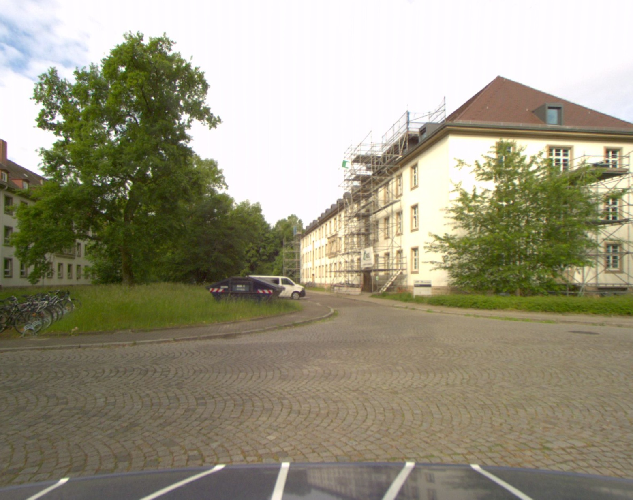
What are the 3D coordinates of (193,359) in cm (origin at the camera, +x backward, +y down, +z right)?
(-732, 227, -257)

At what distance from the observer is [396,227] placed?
116 ft

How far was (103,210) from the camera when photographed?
93.5 ft

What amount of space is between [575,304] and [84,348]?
18715 millimetres

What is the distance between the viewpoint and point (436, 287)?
2781 centimetres

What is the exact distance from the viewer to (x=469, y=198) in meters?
23.9

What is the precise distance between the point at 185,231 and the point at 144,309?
21721 millimetres

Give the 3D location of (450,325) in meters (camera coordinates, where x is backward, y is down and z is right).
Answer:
(-13.73, 2.77, 4.85)

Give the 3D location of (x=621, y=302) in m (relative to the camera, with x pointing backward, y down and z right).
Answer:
(-16.25, 2.26, 12.54)

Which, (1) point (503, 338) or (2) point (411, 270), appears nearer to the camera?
(1) point (503, 338)

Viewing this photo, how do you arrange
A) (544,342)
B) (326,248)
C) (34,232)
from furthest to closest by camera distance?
(326,248) → (34,232) → (544,342)

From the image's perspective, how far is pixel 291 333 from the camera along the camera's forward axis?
11990 millimetres

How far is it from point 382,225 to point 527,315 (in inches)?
884

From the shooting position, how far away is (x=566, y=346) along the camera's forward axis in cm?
935

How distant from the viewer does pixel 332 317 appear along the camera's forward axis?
17095 millimetres

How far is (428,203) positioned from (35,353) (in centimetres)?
2686

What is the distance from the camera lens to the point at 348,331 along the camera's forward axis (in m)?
12.0

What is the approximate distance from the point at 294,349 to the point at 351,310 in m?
12.3

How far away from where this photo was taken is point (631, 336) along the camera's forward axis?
12.0 m

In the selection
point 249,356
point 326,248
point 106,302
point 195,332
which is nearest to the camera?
point 249,356

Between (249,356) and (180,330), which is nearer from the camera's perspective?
(249,356)

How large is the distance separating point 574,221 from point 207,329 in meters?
19.5

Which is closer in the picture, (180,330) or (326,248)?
(180,330)
